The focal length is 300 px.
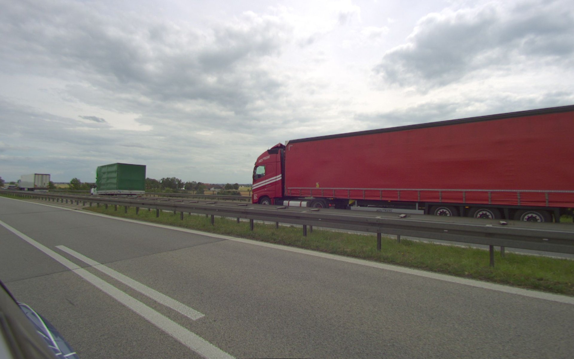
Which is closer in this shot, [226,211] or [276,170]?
[226,211]

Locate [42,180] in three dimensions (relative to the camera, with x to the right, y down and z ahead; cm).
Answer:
(-4886, 43, 6055)

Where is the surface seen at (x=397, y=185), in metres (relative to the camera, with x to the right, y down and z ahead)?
(4.83, 0.30, 12.49)

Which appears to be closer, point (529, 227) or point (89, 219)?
point (529, 227)

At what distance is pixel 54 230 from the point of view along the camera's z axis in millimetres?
9470

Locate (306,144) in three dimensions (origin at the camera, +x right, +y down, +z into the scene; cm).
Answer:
(127, -173, 1578)

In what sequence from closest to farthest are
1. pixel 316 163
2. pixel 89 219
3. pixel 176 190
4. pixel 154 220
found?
pixel 154 220, pixel 89 219, pixel 316 163, pixel 176 190

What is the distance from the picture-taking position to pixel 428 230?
5.36 metres

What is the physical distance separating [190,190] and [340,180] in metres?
30.5

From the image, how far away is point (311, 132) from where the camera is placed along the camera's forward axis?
1521 centimetres

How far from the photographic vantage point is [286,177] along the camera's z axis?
16.5m

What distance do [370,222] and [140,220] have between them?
9181 millimetres

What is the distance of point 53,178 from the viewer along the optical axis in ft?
209

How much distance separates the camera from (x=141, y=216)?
41.9ft

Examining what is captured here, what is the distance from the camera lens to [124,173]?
23.1m

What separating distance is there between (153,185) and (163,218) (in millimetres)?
12905

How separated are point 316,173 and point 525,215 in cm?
1128

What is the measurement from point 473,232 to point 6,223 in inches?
593

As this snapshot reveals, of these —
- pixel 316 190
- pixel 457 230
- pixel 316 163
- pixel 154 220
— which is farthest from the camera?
pixel 316 190

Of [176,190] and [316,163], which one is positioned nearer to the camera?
[316,163]

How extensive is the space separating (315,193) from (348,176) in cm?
306

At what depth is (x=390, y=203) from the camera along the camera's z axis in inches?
513

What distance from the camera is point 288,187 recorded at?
16.4 m
